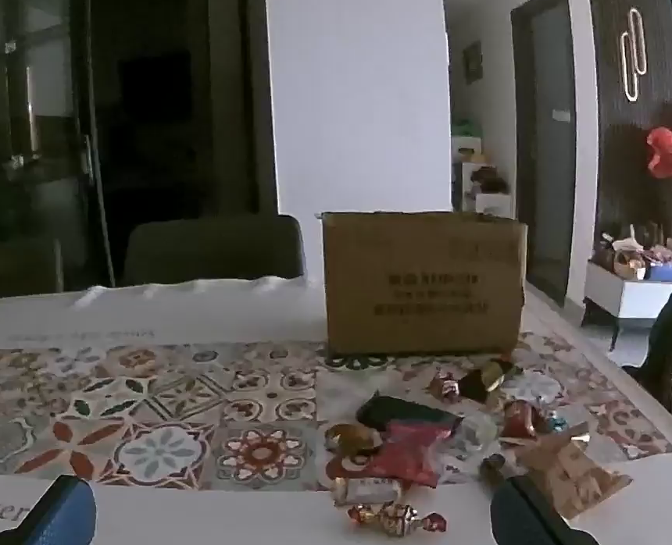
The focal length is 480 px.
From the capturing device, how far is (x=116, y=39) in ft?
5.09

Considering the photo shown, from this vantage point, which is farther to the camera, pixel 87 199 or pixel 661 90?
pixel 661 90

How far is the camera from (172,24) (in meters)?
1.60

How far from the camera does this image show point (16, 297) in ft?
2.83

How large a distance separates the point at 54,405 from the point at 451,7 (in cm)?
443.8

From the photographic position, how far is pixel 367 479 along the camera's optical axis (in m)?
0.33

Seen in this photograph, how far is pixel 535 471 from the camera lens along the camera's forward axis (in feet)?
1.04

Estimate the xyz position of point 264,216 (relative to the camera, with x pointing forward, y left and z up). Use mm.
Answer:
(952, 141, 113)

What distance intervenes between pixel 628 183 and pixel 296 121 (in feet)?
6.51

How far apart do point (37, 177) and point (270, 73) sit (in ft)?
3.32

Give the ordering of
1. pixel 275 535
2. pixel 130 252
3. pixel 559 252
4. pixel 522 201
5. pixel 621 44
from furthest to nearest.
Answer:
pixel 522 201 > pixel 559 252 > pixel 621 44 > pixel 130 252 > pixel 275 535

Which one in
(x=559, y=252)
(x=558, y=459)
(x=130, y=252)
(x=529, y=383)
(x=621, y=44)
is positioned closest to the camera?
(x=558, y=459)

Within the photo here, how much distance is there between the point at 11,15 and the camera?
4.713ft

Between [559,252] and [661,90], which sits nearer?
[661,90]

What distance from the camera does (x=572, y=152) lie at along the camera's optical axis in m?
2.75

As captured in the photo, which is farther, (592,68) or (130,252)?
(592,68)

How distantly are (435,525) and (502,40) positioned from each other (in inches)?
159.21

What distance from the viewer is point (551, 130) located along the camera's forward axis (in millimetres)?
3098

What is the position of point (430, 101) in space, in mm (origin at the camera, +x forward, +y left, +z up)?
(1548, -324, 586)

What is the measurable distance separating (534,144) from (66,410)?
368.2 centimetres

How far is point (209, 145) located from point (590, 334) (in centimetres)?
212.3

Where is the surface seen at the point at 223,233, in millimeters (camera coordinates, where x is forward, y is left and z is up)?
(941, 222, 80)

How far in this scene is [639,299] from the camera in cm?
212.2
